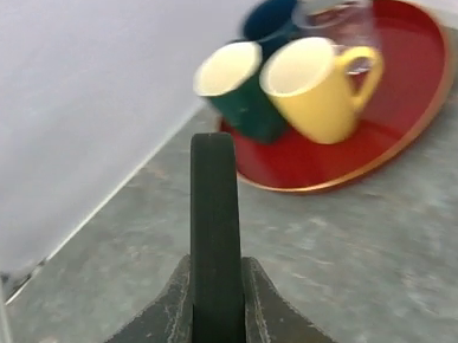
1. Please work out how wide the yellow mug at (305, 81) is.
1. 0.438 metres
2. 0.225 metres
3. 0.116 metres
3
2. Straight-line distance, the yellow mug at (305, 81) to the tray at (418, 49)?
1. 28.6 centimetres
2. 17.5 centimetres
2
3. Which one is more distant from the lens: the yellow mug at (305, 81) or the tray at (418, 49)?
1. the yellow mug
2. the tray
2
